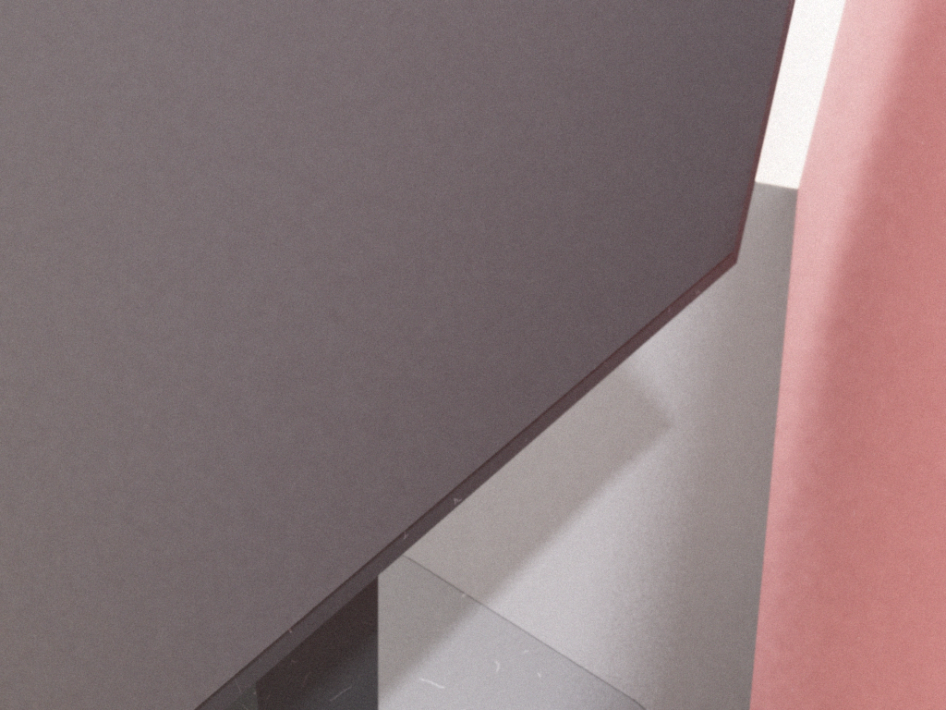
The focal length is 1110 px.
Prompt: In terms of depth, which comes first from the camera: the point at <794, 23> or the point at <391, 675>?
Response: the point at <391, 675>

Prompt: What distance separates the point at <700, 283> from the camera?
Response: 18.8 inches

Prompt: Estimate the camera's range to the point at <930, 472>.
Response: 9.0 inches

